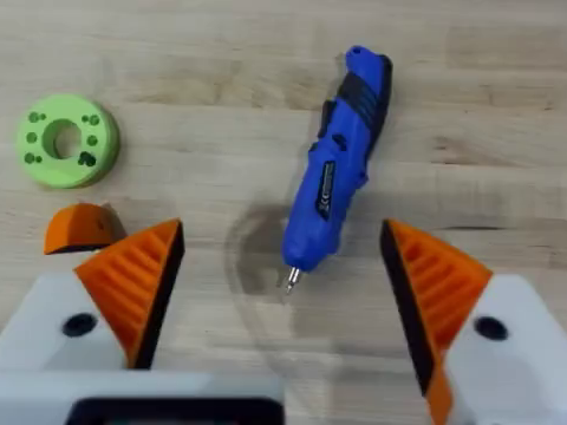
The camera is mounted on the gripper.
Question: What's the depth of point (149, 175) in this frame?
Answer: That's 16.2 inches.

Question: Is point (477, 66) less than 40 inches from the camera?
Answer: yes

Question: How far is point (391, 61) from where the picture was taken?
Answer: Around 15.1 inches.

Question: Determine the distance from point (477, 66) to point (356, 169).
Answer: Just about 6.4 inches.

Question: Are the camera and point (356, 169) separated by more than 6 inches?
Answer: yes

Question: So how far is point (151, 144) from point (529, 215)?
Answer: About 14.2 inches.

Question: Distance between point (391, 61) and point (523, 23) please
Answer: That's roughly 5.6 inches.

